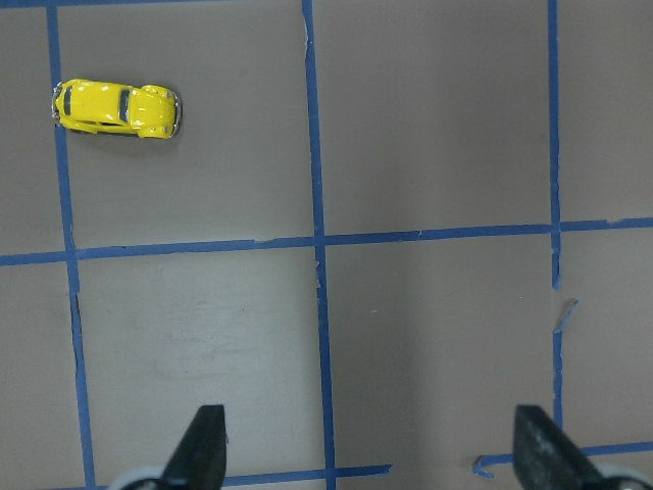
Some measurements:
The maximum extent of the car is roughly 11 centimeters.
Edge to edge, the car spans 4 centimeters.
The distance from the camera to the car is 43 centimeters.
